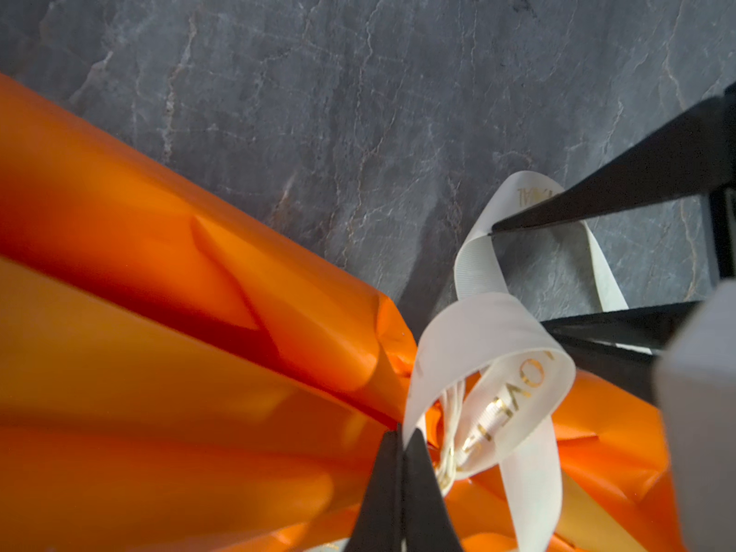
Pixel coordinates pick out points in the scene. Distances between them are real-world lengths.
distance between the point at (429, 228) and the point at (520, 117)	3 inches
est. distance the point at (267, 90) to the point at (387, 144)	2 inches
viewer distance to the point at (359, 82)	6 inches
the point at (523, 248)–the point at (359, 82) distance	5 inches
